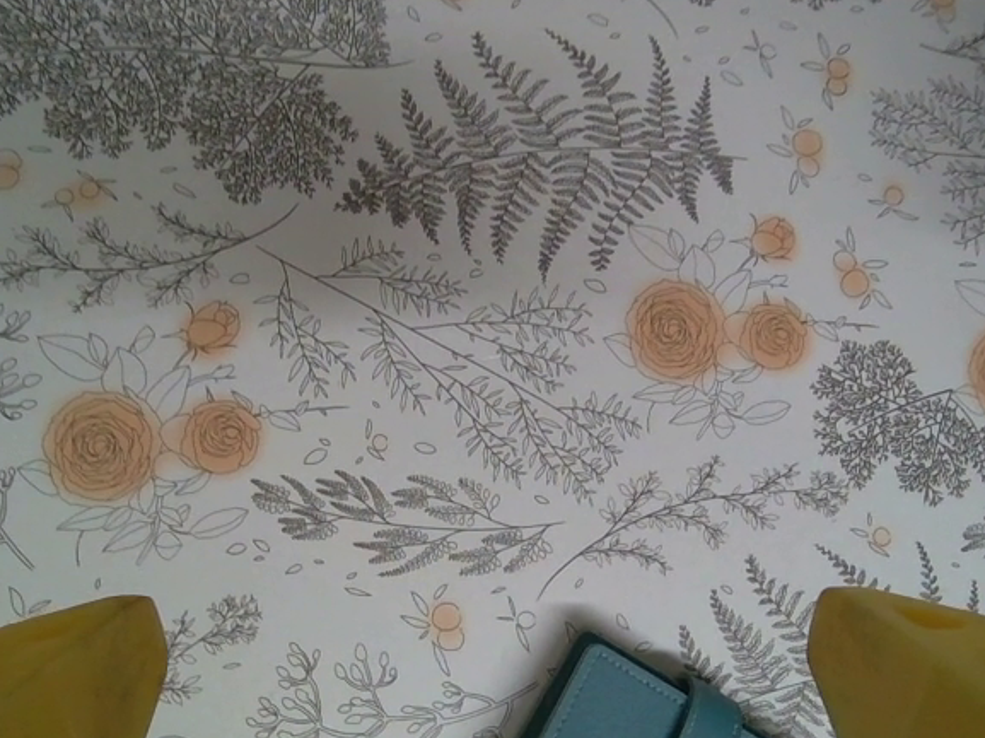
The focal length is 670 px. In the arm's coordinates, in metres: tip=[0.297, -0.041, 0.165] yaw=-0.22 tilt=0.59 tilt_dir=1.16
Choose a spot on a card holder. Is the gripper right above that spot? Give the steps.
Card holder: at (673, 728)
Going straight down, the gripper lands at: (430, 524)
Gap right in the image ≈ 0.082 m
Gap up in the image ≈ -0.070 m
Image right, in the arm's axes = (cos(yaw), sin(yaw)) = (cos(-0.22), sin(-0.22)) = (0.976, -0.218)
Image up, in the arm's axes = (-sin(yaw), cos(yaw)) = (0.218, 0.976)
Move = gap right · image right + gap up · image up = 0.082 · (0.976, -0.218) + (-0.070) · (0.218, 0.976) = (0.065, -0.086) m
Goal = tip + move = (0.297, -0.041) + (0.065, -0.086) = (0.362, -0.127) m
Distance to move = √(0.065² + (-0.086)²) = 0.108 m
Lined up (within 0.02 m)? 0.108 ≥ 0.02, so no
